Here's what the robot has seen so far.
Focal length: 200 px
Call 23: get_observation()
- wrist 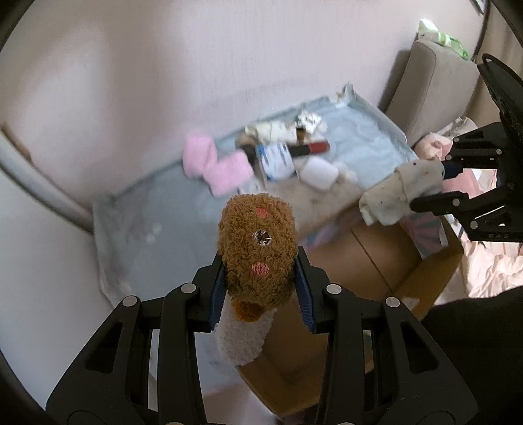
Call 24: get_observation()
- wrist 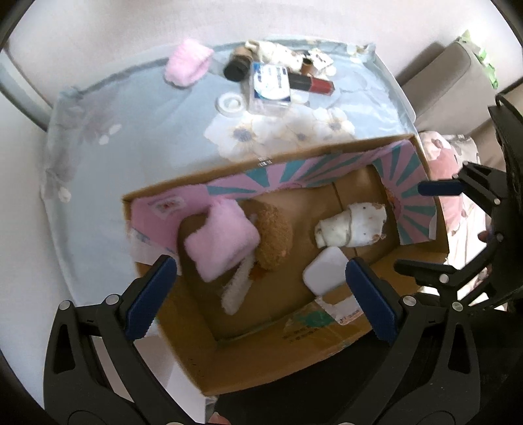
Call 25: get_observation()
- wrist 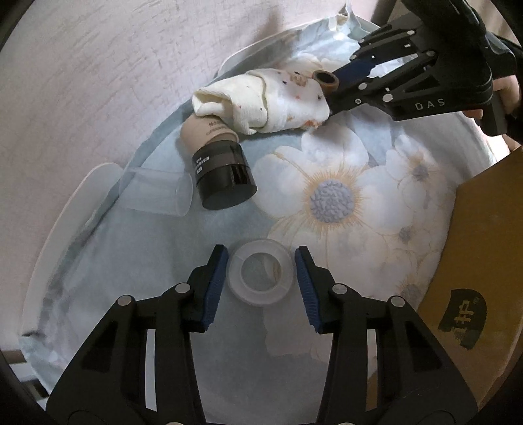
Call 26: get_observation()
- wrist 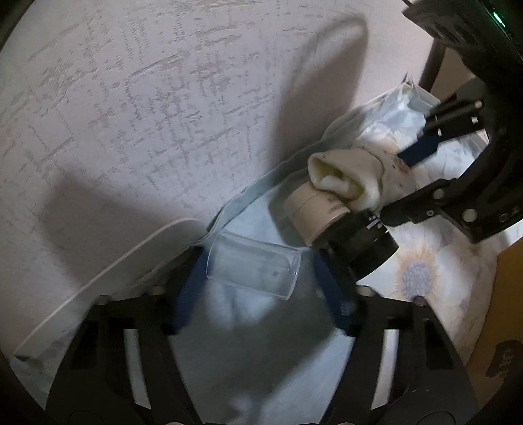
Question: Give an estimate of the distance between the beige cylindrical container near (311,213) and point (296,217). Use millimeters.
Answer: approx. 10 mm

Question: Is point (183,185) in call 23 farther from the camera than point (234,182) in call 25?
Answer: yes

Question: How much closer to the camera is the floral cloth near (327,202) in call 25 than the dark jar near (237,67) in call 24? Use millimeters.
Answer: 107 mm

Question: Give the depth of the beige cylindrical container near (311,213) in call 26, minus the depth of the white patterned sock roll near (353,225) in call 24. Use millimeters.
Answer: -119 mm

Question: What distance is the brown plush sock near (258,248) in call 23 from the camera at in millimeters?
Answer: approx. 104 mm

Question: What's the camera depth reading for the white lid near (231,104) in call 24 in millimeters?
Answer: approx. 250 mm

